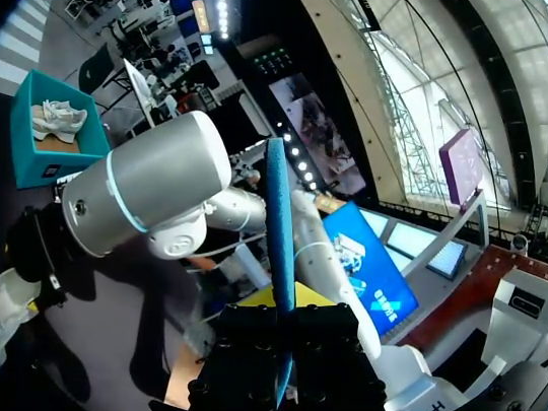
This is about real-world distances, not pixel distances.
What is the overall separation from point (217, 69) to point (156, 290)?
669.6 cm

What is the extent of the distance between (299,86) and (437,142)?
4.274 meters

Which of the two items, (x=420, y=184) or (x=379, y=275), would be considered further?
(x=420, y=184)

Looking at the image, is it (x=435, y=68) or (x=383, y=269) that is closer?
(x=383, y=269)

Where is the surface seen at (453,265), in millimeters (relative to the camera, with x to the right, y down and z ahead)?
(2174, 761, 1879)

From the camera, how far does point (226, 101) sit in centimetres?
571.1

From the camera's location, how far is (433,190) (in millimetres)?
4464

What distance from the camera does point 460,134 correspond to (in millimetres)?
1422

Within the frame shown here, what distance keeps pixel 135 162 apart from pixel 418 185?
632.7 centimetres

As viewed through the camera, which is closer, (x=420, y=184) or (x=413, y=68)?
(x=413, y=68)

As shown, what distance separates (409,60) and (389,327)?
19.435ft

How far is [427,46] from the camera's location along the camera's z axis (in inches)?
115.84

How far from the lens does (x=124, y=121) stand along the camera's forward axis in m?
2.557

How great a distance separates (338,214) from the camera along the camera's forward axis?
153.5 centimetres

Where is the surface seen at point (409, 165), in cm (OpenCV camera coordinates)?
(375.1, -109.7, 505.2)

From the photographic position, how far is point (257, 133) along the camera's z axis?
594.3 cm

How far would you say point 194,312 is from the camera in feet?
3.057

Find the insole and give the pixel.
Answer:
(279, 227)
